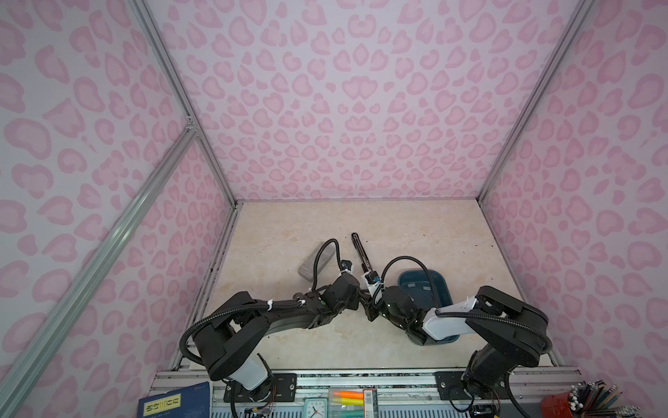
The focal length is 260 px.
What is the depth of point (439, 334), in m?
0.63
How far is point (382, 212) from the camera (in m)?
1.19
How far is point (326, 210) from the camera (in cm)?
119.9
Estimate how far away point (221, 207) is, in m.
1.20
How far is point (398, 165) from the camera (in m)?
1.13
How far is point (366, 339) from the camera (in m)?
0.84
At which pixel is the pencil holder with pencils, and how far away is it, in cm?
(574, 403), 58.4 cm
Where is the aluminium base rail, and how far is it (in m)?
(402, 393), 0.738 m
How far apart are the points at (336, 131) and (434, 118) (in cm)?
37.3
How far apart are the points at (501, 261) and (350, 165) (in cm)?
72.5
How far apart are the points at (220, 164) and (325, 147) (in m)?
0.46
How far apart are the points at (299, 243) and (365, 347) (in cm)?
47.6
